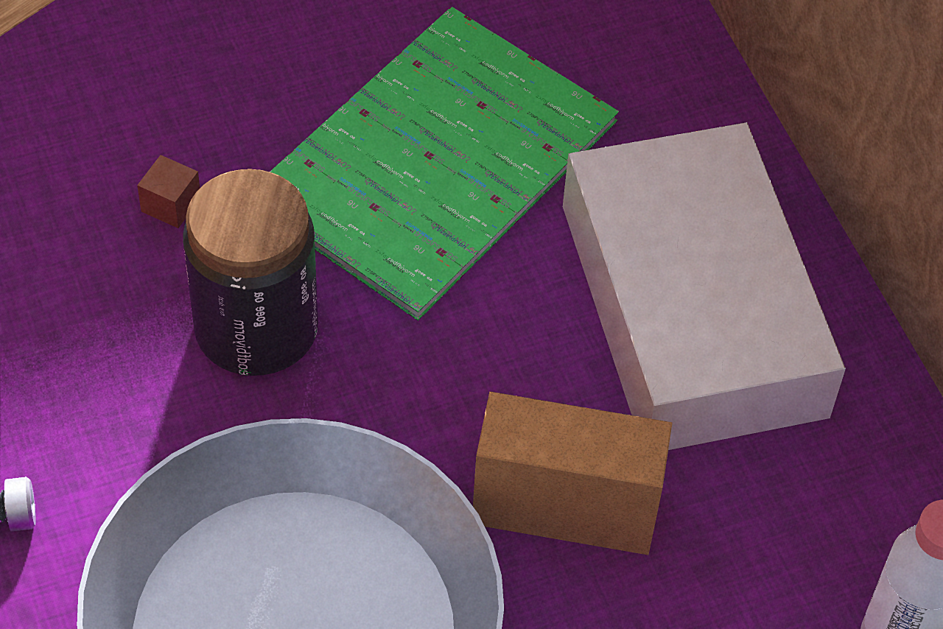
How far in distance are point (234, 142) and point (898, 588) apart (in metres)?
0.547

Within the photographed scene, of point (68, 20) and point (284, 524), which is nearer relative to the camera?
point (284, 524)

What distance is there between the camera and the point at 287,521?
4.377 ft

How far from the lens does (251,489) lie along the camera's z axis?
1.340 meters

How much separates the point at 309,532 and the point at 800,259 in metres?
0.348

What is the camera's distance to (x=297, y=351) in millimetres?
1387

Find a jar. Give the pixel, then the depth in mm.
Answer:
[251,272], 1302 mm

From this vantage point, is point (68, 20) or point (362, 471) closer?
point (362, 471)

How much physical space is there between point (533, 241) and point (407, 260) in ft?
0.283

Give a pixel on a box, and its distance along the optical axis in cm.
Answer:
[570, 472], 127.0 cm

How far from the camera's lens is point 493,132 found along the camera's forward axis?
1.498 m

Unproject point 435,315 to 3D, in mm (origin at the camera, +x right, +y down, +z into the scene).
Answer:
(-23, 1, 1426)

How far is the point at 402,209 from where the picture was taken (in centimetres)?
145.9

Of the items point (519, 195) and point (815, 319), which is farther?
point (519, 195)

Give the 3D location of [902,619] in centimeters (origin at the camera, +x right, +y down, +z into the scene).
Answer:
(24.0, 17.0, 124.7)

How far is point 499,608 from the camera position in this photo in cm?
126.1

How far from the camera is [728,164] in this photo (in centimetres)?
142.8

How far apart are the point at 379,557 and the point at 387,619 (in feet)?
0.136

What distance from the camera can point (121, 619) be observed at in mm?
1283
